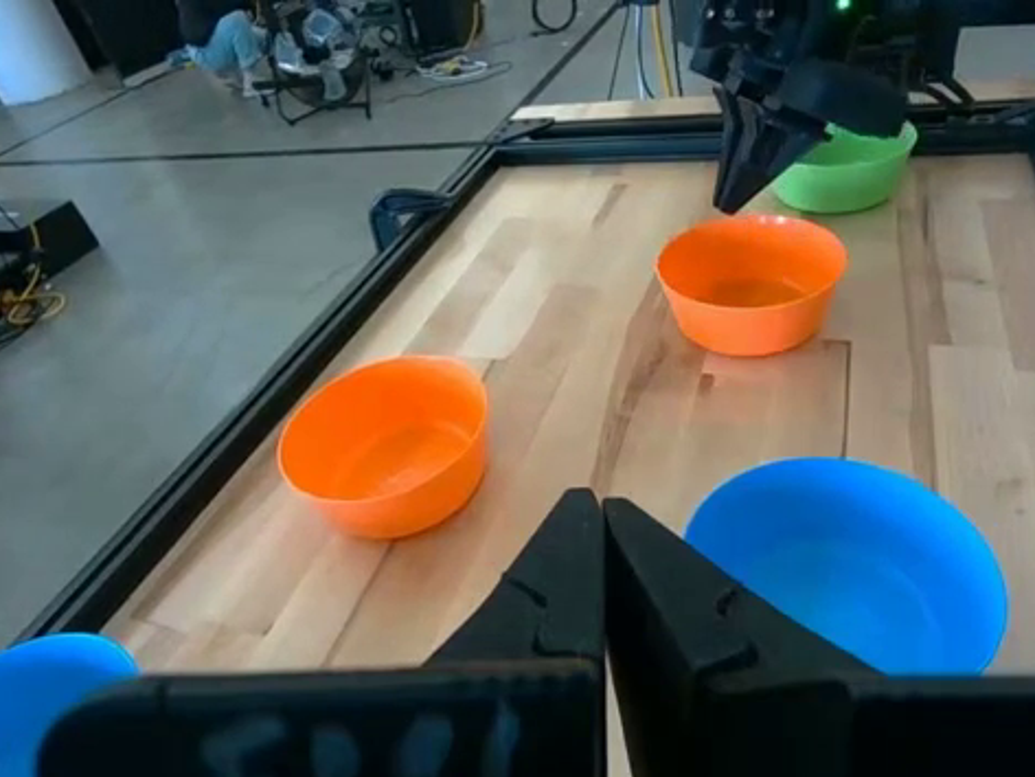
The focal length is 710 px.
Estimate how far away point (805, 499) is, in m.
0.324
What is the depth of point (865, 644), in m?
0.298
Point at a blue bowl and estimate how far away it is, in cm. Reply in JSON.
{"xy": [827, 530], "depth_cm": 32.7}
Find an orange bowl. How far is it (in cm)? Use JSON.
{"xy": [384, 435], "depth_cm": 44.9}
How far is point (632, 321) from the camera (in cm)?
51.0
